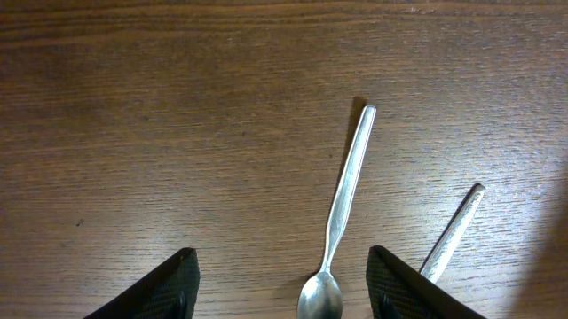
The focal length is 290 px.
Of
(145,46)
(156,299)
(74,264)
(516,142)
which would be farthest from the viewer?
(74,264)

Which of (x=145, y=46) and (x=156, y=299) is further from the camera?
(x=145, y=46)

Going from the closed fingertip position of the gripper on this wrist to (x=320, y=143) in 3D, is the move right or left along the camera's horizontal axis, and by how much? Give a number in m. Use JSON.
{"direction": "right", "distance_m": 0.018}

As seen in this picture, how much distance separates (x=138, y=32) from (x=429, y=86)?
12.6 centimetres

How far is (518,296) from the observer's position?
0.600 ft

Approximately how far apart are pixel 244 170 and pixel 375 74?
2.95 inches

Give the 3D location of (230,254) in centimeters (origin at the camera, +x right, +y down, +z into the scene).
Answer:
(-3.1, 5.3, 16.3)

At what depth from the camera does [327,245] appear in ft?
0.529

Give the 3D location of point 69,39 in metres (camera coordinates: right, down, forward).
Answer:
(-0.089, -0.050, 0.117)

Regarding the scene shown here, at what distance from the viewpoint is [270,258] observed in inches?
6.48

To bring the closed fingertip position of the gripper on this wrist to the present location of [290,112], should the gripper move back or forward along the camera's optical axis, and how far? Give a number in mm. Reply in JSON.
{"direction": "forward", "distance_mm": 36}

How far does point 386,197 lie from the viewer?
150 millimetres

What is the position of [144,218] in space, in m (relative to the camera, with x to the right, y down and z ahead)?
(-0.075, 0.031, 0.152)

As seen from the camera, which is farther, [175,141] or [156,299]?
[175,141]

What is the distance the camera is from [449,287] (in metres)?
0.178

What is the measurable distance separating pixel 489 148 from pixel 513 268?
0.286ft

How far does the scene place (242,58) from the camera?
0.122 m

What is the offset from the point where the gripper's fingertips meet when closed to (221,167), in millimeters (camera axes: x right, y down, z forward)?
(-30, -30, 46)

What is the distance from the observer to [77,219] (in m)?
0.152

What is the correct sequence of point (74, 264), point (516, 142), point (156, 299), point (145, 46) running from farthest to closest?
point (74, 264) > point (516, 142) > point (145, 46) > point (156, 299)

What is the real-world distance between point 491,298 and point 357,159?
0.456ft

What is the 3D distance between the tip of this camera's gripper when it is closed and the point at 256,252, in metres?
0.072

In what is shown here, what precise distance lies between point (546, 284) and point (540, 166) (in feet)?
0.293

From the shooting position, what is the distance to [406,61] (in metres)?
0.124

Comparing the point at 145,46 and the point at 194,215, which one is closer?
the point at 145,46

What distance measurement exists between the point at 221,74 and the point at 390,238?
12.4cm

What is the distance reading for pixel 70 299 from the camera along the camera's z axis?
0.572ft
